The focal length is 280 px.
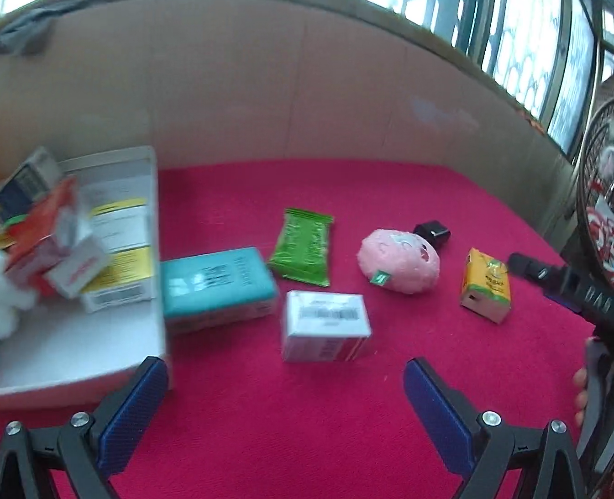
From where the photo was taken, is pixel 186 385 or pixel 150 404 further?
pixel 186 385

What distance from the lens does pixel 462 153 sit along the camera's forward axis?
2.016 ft

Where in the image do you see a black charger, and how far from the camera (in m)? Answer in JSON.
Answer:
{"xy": [432, 233], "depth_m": 0.290}

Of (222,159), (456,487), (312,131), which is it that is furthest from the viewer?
(312,131)

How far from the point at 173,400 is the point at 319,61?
429 millimetres

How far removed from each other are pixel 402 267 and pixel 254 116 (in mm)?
289

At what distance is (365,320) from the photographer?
16.4cm

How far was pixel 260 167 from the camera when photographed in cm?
38.4

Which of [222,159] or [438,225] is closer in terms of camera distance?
[438,225]

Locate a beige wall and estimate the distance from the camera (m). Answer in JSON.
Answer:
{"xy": [290, 104], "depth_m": 0.371}

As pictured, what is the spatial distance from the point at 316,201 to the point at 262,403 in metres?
0.242

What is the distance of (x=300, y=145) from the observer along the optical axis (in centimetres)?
42.2

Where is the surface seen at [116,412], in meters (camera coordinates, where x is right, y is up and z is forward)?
(-0.057, -0.048, 0.060)

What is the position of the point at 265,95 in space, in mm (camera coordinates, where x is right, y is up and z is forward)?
(-53, 215, 346)

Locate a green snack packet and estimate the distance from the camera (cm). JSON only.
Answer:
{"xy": [303, 253], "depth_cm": 23.5}

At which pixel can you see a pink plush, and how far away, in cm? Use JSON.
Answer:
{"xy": [399, 255], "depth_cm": 21.2}

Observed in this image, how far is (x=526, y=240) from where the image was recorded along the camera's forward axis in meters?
0.412

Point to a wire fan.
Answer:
(609, 173)

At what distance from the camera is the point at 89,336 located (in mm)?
140

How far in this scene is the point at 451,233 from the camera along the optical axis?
13.64 inches

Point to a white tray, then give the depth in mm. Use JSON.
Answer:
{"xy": [52, 346], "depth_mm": 123}

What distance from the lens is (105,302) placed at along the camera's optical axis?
0.154m

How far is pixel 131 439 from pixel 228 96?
37.6cm
